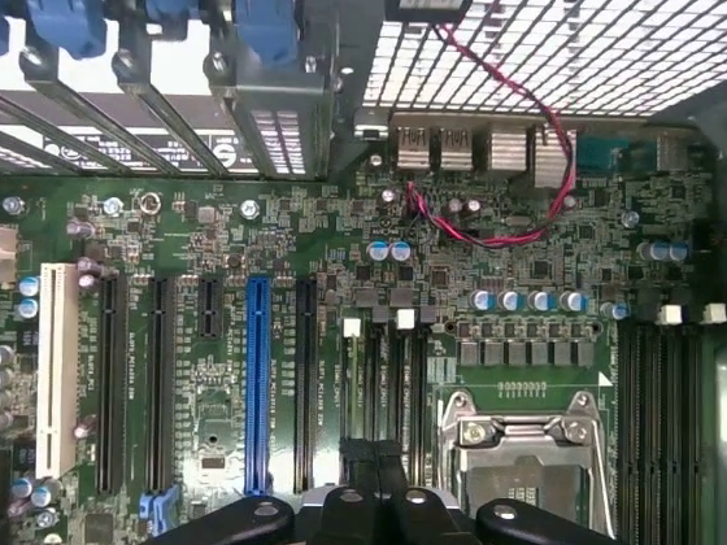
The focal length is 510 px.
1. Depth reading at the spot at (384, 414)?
roughly 22.2 centimeters
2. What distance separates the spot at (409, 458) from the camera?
roughly 22.2 centimeters
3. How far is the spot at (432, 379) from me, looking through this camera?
roughly 22.6 centimeters
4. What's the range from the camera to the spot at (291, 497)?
roughly 21.8 centimeters
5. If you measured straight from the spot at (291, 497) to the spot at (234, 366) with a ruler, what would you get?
roughly 6.1 centimeters
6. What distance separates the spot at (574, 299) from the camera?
roughly 22.6 centimeters
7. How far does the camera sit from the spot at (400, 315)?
roughly 20.5 centimeters
